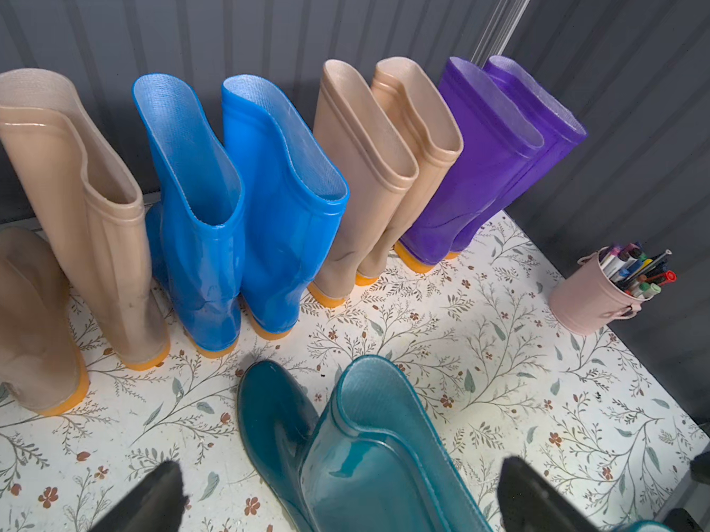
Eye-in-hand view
Fingertips: closer than 70 cm to the purple boot @ <502, 139>? Format: JSON
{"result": true}
How much left-right adjustment before the fingers are lined up with the back-corner beige boot @ <86, 183>, in cm? Format: JSON Use signs: + is right.
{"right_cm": -15.9}
How far does the arm still need to advance before the fingertips are even with the back-corner beige boot @ <86, 183>, in cm? Format: JSON
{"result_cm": 16.3}
Teleop check: in the wrist view, should I jog up or down to line up with the back-corner beige boot @ <86, 183>, and how far, in cm? Format: JSON Count up as positive.
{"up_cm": 3.4}
